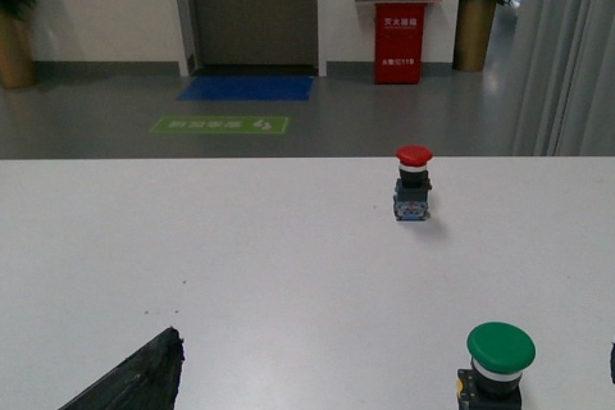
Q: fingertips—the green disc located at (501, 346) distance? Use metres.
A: Distance is 0.190 metres.
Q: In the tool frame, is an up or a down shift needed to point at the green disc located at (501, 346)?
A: It's down.
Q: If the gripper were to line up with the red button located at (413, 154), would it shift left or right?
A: Right, as far as I can tell.
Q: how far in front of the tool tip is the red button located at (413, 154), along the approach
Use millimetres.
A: It's 414 millimetres.
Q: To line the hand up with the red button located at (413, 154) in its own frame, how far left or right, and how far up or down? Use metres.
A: The gripper should go 0.058 metres to the right and 0.124 metres down.
